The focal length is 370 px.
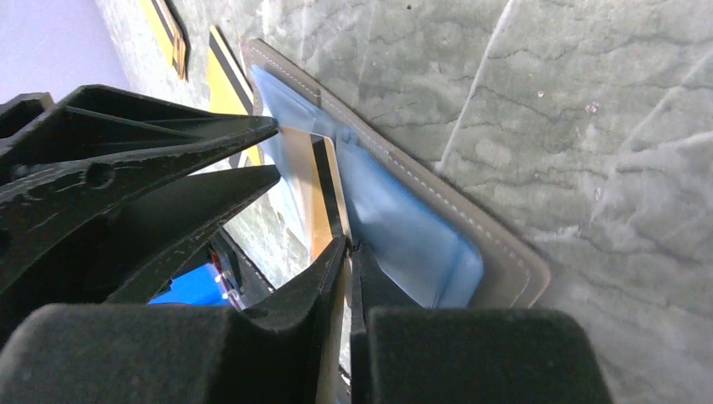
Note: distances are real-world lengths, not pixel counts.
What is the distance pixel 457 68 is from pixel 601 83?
0.109 feet

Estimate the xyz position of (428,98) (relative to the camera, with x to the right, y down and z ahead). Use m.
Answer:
(0.018, -0.028, 0.103)

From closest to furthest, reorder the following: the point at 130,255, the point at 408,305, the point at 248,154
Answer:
the point at 408,305 → the point at 130,255 → the point at 248,154

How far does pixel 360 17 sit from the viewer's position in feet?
0.36

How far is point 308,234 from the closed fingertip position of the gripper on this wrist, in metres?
0.05

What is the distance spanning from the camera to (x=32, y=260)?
101mm

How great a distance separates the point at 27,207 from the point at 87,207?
0.057ft

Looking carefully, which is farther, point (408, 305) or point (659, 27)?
point (408, 305)

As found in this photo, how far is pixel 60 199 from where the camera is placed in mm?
106

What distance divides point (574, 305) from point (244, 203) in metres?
0.14

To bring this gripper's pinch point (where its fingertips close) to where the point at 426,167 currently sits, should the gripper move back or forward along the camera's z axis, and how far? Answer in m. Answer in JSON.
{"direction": "back", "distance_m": 0.035}

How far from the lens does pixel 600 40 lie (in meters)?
0.07

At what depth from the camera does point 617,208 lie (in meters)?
0.07

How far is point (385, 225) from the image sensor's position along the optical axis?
13.6 centimetres

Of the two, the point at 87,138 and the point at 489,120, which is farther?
the point at 87,138

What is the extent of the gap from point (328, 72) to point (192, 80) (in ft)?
0.65

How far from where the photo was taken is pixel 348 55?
0.402ft

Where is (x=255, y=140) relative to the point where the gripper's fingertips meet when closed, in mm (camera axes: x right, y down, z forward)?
(-43, -45, 15)

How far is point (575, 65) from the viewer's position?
0.07 meters

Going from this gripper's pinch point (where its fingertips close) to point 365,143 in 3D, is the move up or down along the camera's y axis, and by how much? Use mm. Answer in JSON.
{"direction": "up", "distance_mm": 39}

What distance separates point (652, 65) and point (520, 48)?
2.4 cm

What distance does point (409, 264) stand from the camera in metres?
0.13

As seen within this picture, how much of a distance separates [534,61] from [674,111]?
2.6 centimetres

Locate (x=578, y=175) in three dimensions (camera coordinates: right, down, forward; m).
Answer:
(0.046, -0.005, 0.078)

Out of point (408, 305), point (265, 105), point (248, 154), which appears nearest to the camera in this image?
point (408, 305)

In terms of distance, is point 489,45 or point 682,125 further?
point 489,45

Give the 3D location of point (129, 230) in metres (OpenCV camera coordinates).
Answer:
(-0.098, 0.012, 0.151)
